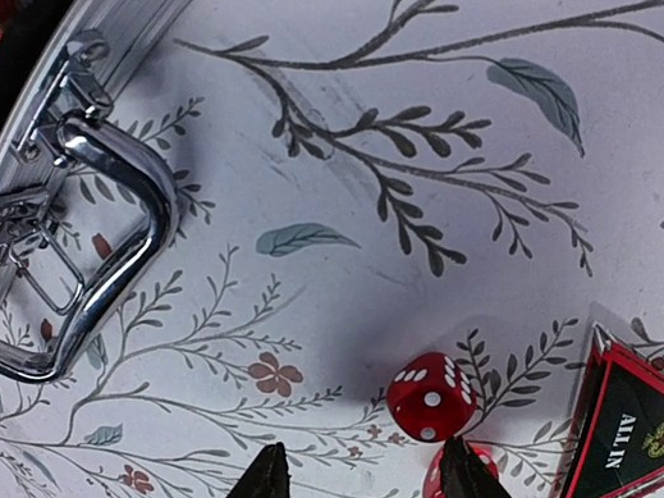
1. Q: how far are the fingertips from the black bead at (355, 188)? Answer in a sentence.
I don't see the black bead anywhere in the frame.
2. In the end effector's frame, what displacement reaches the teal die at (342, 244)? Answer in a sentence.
This photo doesn't show any teal die.
3. By how much, and which way, is the red die at (430, 396) off to the side of the gripper? Answer in a sentence.
The arm's lateral step to align the jaws with the red die at (430, 396) is 1.4 centimeters right.
